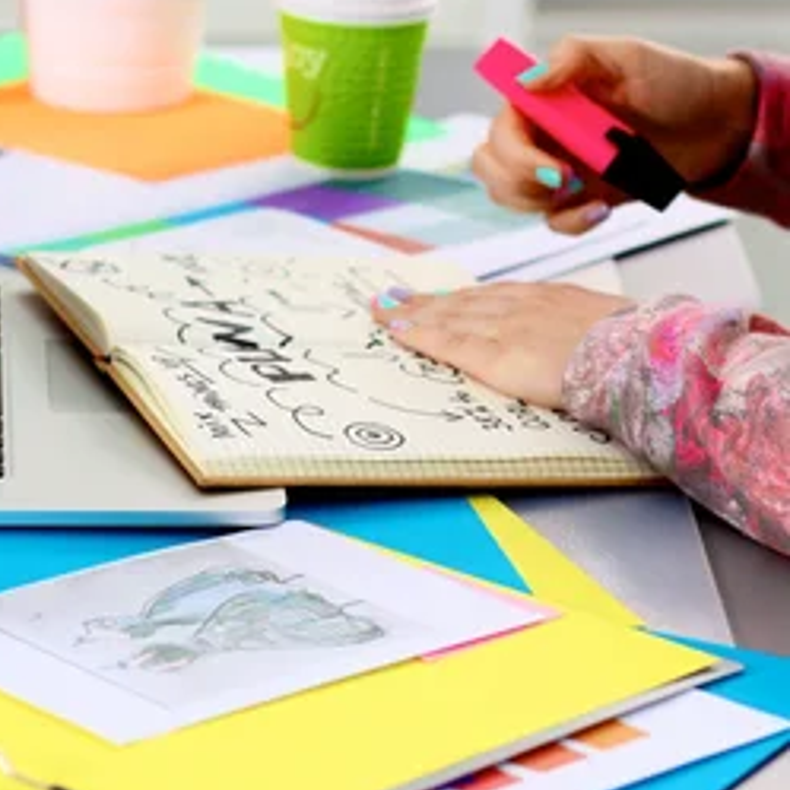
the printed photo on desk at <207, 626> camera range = 4.9 ft.
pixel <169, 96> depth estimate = 7.5 ft.
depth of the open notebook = 5.6 ft.
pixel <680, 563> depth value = 5.2 ft.
